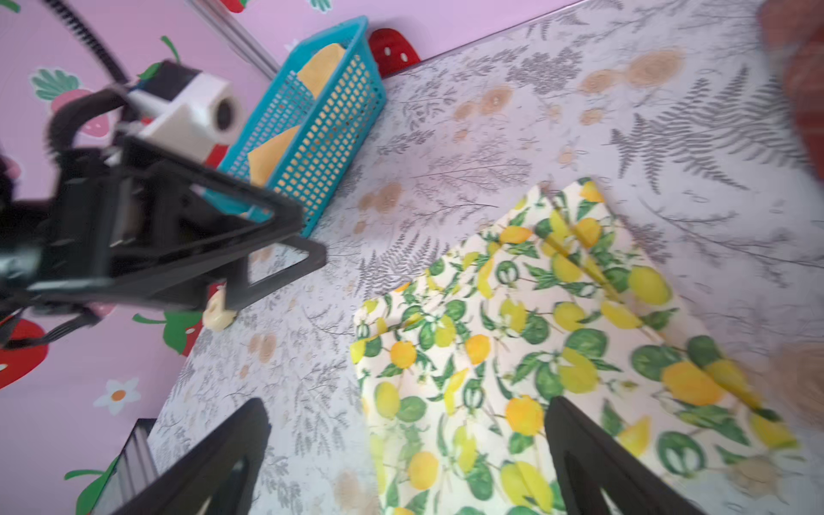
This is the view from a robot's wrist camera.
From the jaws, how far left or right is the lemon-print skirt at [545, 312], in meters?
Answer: right: 0.103
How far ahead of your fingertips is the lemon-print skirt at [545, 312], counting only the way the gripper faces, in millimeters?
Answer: 106
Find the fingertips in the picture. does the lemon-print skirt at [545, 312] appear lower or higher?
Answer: higher
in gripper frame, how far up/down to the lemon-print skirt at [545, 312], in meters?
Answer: down: 0.044
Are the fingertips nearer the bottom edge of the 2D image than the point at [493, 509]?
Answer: no
